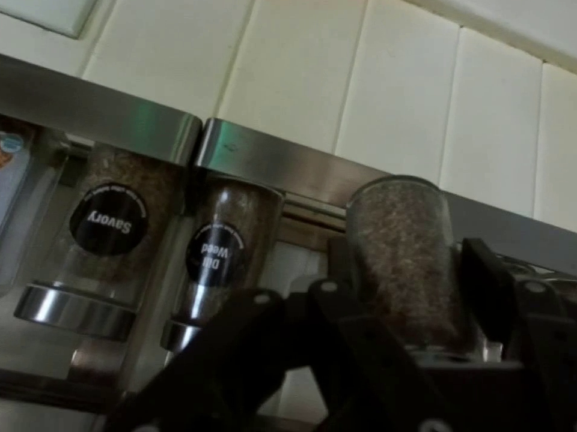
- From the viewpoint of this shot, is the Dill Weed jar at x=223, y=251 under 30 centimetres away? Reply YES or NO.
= YES
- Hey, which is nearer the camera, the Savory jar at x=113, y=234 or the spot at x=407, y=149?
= Savory jar at x=113, y=234
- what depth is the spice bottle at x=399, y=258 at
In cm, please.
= 15.0
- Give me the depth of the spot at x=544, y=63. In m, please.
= 0.375
